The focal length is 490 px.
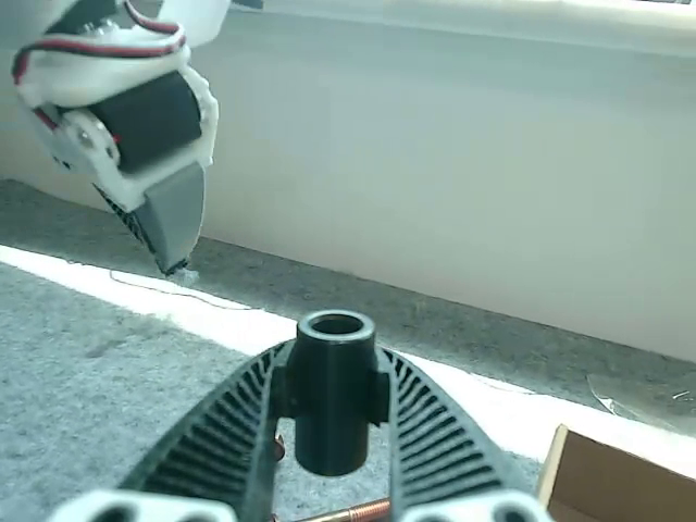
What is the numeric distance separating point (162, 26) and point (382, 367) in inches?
4.96

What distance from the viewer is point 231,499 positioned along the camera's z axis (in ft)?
0.256

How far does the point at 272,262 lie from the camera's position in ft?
1.740

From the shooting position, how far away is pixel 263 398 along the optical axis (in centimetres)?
10.5

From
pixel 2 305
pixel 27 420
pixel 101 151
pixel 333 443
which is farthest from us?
pixel 2 305

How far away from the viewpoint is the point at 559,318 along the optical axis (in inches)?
18.09

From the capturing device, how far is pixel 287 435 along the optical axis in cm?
30.1

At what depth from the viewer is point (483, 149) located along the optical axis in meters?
0.432

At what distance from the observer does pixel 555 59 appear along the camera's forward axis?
0.388 m

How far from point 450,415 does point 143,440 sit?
0.823ft

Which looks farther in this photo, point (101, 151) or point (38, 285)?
point (38, 285)

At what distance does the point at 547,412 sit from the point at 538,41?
28.3 cm

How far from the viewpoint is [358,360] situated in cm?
11.9

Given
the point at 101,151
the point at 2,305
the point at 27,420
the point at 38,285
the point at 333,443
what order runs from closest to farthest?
the point at 333,443
the point at 101,151
the point at 27,420
the point at 2,305
the point at 38,285

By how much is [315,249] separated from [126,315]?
19.9 centimetres

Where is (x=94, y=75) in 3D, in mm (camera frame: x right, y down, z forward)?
(-76, -53, 139)

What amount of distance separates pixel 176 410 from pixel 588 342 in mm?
350

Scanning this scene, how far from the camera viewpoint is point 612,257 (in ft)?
1.395

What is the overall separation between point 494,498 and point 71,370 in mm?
345

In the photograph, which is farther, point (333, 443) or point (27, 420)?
point (27, 420)

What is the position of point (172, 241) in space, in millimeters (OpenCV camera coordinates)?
(-74, -8, 193)

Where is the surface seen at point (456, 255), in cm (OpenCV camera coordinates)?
(9.3, -0.6, 47.5)

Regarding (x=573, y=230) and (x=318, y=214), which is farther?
(x=318, y=214)
